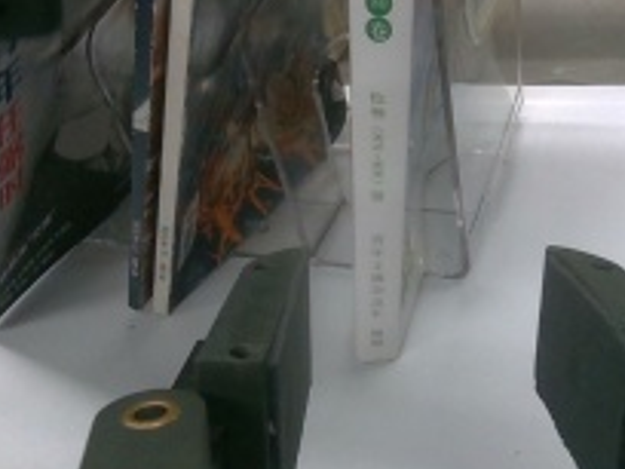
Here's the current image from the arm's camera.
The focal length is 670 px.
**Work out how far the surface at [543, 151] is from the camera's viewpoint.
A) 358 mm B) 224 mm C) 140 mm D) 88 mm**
A

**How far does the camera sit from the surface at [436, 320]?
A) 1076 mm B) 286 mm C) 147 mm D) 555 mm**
B

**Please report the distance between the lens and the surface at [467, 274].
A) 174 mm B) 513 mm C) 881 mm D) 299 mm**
D

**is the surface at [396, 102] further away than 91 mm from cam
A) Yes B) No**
A

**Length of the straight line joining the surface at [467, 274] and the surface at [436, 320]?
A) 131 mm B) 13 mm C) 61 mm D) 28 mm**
D

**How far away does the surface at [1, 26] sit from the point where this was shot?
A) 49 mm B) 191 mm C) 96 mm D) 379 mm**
B

